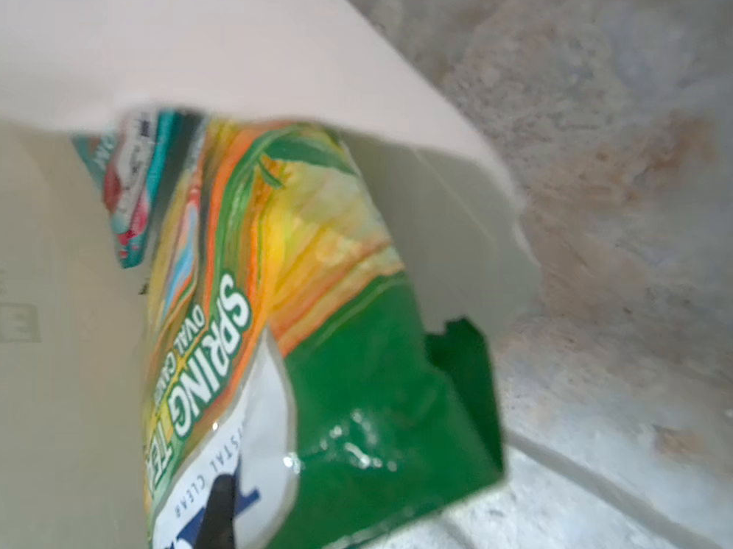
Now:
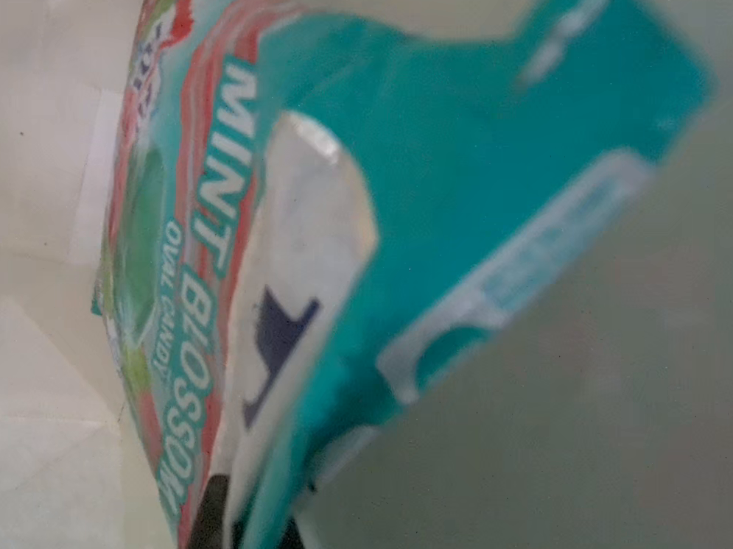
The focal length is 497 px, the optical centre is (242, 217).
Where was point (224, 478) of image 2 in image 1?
on the gripper
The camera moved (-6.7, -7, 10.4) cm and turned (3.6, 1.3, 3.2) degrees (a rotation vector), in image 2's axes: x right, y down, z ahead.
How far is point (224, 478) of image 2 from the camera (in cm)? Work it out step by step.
Match in image 1: it moves with the camera, so can't triangulate
Depth by eye ≈ 8.6 cm
